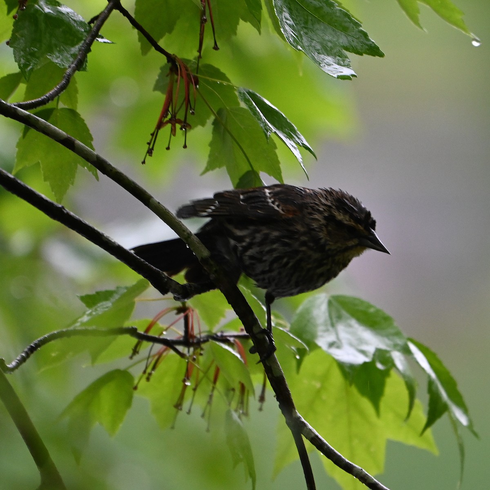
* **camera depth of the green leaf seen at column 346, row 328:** 58 centimetres
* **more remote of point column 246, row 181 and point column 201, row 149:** Point column 201, row 149
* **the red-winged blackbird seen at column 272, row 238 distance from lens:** 62 centimetres
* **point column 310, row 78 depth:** 80 centimetres
